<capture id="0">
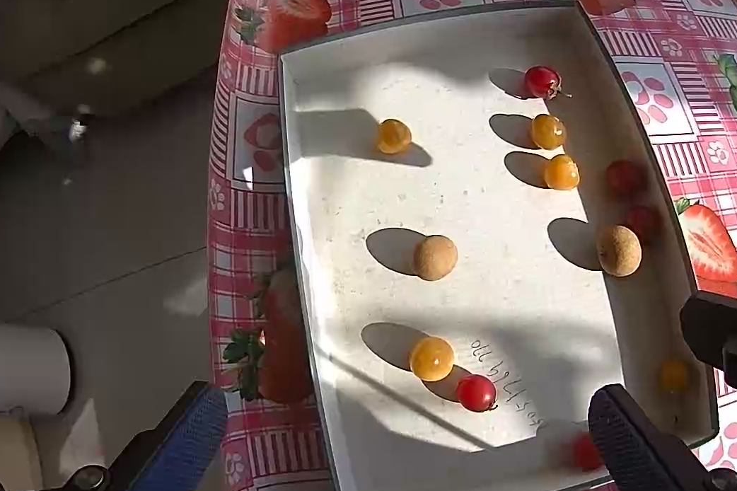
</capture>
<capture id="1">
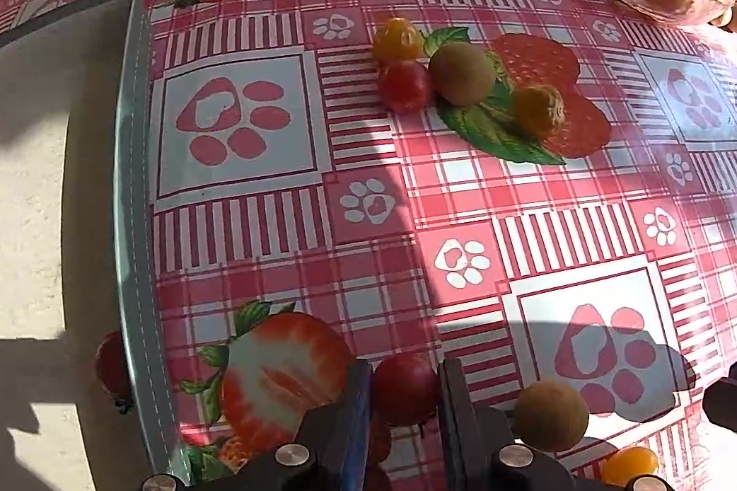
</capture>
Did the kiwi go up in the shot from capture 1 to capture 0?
no
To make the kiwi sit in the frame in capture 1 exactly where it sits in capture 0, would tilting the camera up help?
yes
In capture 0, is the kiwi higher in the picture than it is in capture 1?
no
